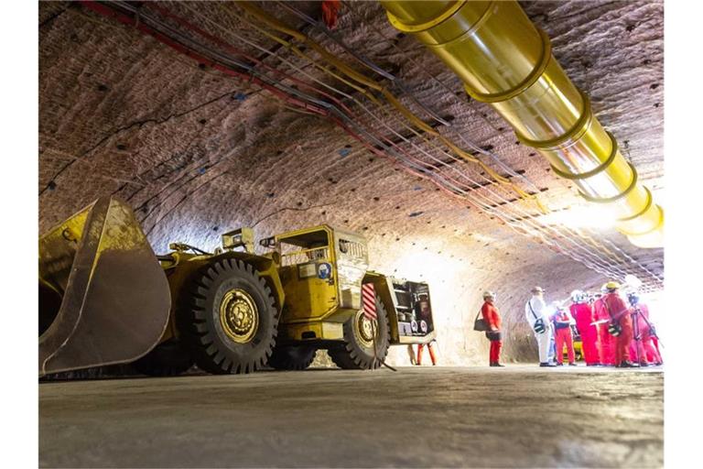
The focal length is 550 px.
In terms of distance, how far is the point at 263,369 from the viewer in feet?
23.8

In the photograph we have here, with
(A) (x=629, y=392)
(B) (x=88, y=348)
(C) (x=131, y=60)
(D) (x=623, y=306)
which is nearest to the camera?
(A) (x=629, y=392)

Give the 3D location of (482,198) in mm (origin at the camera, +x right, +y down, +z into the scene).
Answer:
(2107, -580, 8852)

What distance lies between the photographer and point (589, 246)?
12.1 meters

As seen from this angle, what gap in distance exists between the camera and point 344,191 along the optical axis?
7.94 metres

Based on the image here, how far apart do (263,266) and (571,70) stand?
3741 millimetres

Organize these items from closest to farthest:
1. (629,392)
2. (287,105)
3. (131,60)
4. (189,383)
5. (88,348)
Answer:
(629,392), (88,348), (189,383), (131,60), (287,105)

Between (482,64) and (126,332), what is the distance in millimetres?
2735

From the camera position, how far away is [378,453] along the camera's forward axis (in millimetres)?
1086

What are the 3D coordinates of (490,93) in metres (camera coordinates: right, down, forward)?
(1.00, -1.01, 3.98)

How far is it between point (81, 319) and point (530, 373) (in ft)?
11.6

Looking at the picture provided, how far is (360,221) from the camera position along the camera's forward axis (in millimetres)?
9117

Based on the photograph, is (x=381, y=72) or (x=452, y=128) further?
(x=452, y=128)

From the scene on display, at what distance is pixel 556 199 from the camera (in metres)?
9.01

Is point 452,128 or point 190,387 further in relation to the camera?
point 452,128

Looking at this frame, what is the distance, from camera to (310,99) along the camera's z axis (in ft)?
18.3

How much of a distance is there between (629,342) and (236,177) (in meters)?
6.43

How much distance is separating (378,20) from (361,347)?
4358 mm

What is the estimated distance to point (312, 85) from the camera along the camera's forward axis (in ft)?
17.9

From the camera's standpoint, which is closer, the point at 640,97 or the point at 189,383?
the point at 189,383

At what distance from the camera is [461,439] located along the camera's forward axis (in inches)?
47.4

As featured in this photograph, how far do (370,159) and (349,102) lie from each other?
1.36m

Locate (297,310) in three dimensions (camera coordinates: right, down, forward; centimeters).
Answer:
(-65, 91, 658)
